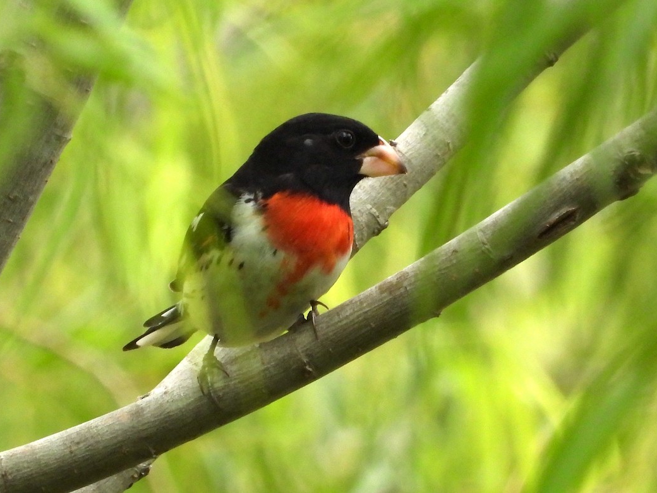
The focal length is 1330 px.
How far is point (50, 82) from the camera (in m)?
0.396
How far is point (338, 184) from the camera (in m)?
0.633
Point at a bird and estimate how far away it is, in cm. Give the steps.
Location: (273, 236)
Endpoints: (168, 347), (364, 124)
Apparent span = sqrt((364 - 168)**2 + (347 - 124)**2) = 297 px
Physical span ~ 13.4 cm
Depth = focal length * physical span / apparent span = 1330 * 13.4 / 297 = 60.0 cm
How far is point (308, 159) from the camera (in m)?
0.640
